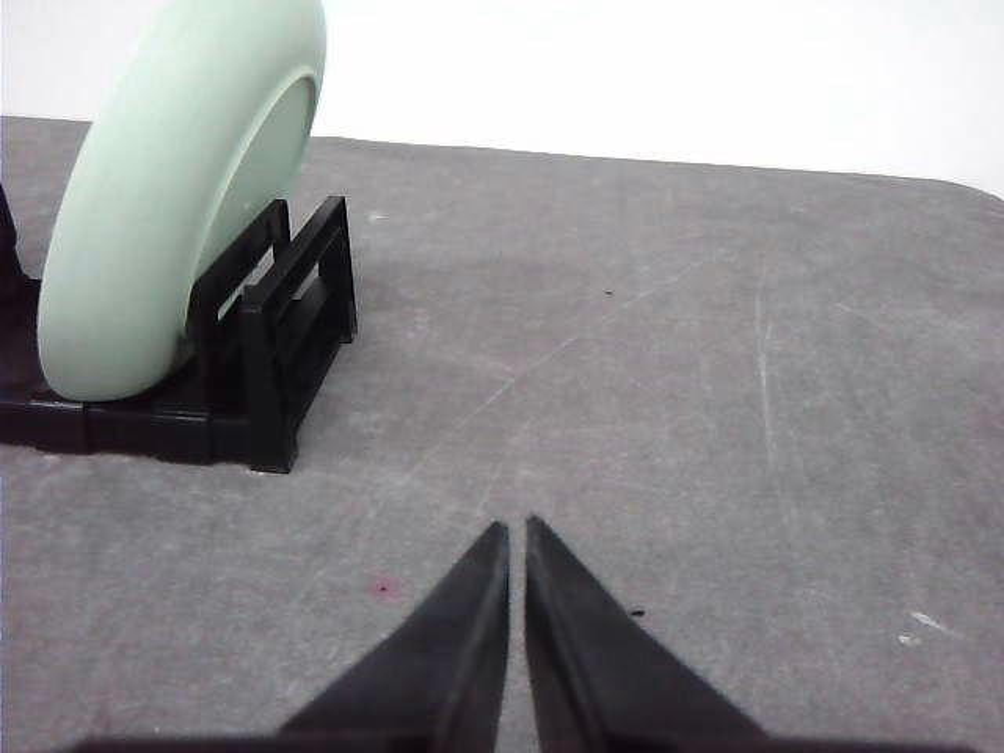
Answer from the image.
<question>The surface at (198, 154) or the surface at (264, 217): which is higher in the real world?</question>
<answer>the surface at (198, 154)</answer>
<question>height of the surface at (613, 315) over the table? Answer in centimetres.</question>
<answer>0.0 centimetres</answer>
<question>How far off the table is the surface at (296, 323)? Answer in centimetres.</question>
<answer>4.2 centimetres</answer>
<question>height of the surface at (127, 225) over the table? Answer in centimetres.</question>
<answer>11.7 centimetres</answer>
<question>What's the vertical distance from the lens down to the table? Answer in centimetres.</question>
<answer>20.6 centimetres</answer>
